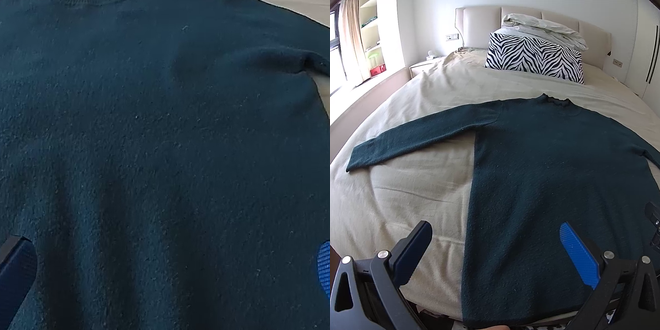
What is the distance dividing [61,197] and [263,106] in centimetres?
19.3

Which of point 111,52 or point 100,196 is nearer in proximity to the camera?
point 100,196

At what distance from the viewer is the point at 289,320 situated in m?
0.189

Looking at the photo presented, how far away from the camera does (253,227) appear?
0.753 feet

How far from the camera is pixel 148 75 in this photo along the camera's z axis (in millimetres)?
311

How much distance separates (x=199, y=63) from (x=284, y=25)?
16.0 centimetres

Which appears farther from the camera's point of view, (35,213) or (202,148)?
(202,148)

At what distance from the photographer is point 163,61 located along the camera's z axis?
1.073 ft

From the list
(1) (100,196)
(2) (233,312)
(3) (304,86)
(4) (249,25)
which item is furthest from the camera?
(4) (249,25)

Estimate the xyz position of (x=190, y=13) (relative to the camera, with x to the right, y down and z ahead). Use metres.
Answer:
(0.030, -0.185, 0.389)

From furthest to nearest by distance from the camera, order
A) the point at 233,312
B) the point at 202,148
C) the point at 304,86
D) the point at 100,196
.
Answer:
the point at 304,86, the point at 202,148, the point at 100,196, the point at 233,312

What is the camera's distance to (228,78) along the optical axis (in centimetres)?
32.1

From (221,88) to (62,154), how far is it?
6.17 inches

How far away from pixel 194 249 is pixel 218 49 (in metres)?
0.225

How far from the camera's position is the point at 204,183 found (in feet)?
0.814

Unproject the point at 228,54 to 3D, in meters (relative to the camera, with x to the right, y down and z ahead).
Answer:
(0.067, -0.116, 0.345)

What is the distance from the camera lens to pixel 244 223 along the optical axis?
0.758ft

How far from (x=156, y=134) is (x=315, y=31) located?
0.948ft

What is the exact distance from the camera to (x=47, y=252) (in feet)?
0.674

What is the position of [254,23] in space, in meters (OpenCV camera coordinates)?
(0.112, -0.176, 0.393)

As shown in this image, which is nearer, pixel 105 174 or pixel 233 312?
pixel 233 312

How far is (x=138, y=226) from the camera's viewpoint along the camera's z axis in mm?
224

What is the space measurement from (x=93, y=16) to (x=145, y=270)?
306mm
